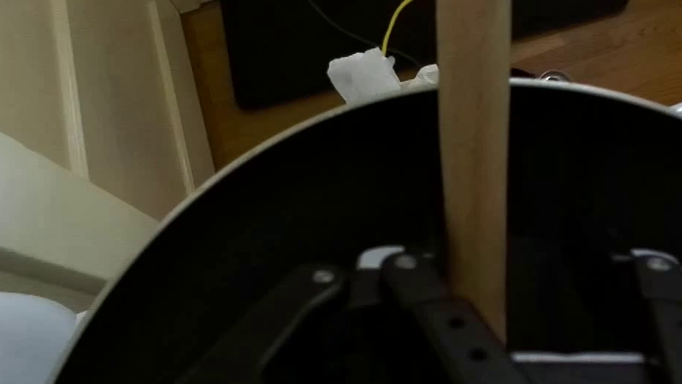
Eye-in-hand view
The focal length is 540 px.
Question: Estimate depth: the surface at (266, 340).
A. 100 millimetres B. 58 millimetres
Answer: A

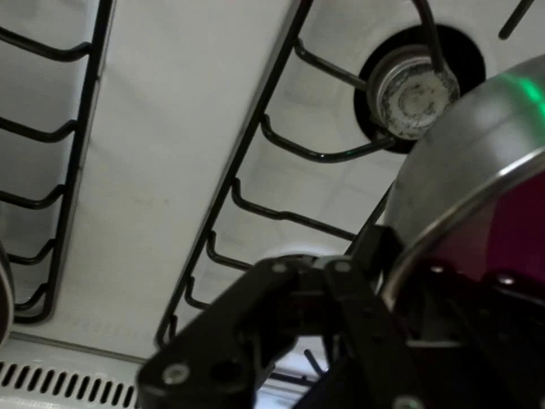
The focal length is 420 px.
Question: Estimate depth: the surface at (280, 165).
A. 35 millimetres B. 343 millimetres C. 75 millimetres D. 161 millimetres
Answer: B

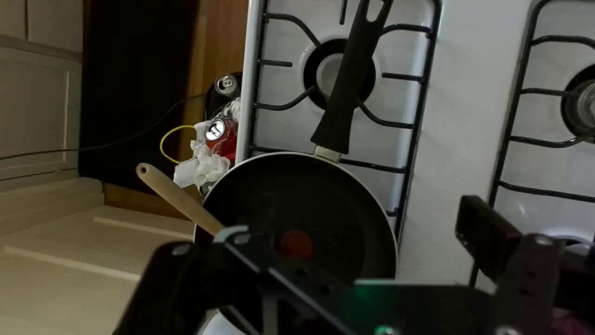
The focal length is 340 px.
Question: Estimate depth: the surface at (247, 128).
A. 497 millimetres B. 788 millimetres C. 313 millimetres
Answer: A

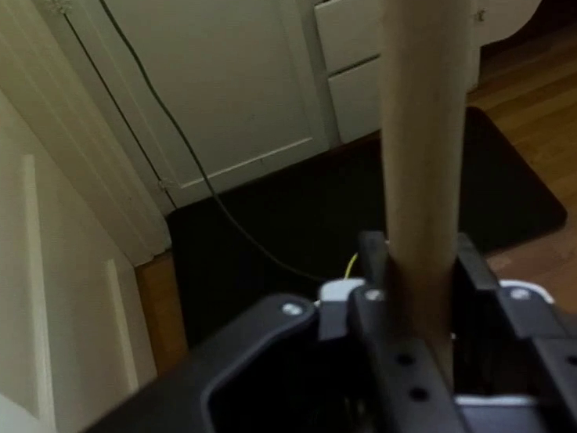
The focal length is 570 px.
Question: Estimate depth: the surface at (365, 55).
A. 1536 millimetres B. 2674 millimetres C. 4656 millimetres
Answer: A

